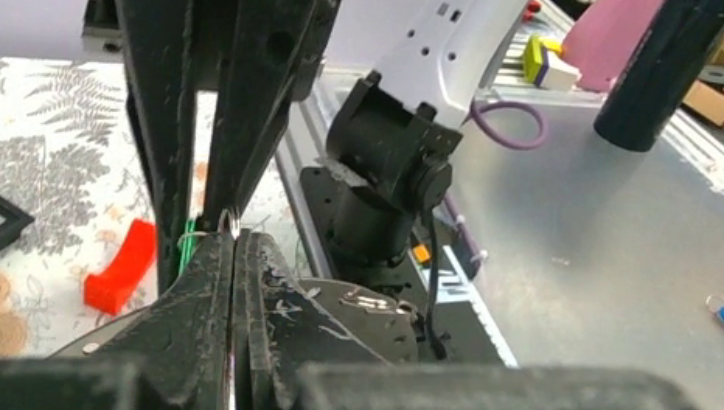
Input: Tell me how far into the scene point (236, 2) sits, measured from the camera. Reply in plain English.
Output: It's about 15.9 cm away.
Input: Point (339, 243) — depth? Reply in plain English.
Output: 54.6 cm.
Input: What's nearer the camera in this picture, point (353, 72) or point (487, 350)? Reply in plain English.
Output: Point (487, 350) is closer to the camera.
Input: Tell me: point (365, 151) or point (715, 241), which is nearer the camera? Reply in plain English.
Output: Point (365, 151) is nearer the lens.
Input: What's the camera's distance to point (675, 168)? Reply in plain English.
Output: Roughly 83.3 cm from the viewpoint.
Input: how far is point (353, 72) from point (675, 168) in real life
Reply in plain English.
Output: About 38.7 cm.
